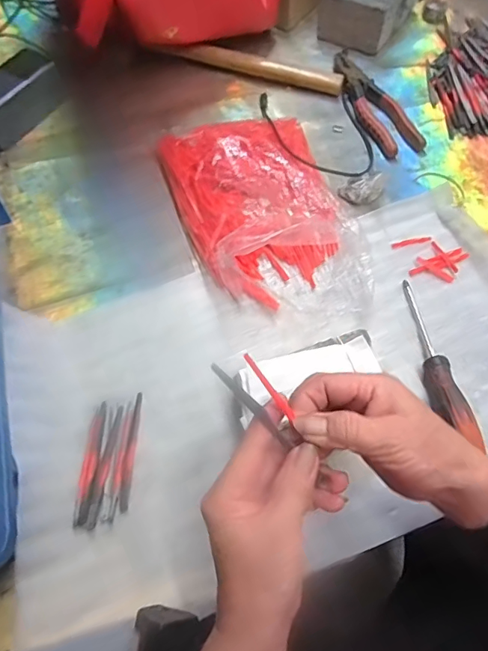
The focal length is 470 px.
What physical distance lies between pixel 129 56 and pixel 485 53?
492 millimetres

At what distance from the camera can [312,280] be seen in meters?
0.489

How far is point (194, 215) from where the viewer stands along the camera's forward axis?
51.6cm

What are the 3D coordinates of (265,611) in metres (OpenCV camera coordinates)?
(0.011, 0.149, 0.231)

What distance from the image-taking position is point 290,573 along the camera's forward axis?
0.241 meters

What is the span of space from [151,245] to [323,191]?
19.4 cm

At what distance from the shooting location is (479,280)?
0.486 m

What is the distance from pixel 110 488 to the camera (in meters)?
0.385

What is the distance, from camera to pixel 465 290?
483mm

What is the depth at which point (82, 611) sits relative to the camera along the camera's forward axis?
0.331 metres

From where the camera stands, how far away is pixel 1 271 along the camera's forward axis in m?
0.508

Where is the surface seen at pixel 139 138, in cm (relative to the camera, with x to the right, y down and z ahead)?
(-12.8, -22.8, 60.2)

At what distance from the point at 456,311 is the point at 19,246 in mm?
468

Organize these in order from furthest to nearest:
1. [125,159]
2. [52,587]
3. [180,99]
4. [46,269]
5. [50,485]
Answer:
[180,99], [125,159], [46,269], [50,485], [52,587]

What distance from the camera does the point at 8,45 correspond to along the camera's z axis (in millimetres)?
693

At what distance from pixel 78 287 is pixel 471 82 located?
22.47 inches

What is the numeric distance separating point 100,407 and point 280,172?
30.7 centimetres

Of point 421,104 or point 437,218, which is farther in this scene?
point 421,104

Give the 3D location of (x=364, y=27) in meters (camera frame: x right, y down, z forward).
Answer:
(0.168, -0.412, 0.672)

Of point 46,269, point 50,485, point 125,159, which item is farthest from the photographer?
point 125,159

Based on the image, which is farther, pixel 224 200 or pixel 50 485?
pixel 224 200

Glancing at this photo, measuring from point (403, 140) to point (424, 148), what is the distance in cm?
2.8

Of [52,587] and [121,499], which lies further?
[121,499]
